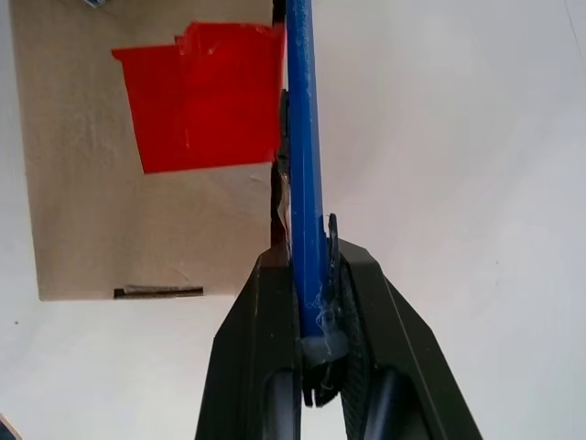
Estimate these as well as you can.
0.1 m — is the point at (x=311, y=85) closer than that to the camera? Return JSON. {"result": true}
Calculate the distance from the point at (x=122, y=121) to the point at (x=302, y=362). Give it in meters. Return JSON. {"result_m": 0.106}
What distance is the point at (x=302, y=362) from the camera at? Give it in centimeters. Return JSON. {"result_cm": 6.8}
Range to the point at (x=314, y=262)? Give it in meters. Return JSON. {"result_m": 0.073}
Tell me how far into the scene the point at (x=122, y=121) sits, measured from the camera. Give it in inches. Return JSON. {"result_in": 5.0}
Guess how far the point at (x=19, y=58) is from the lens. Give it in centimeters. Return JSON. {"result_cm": 12.0}
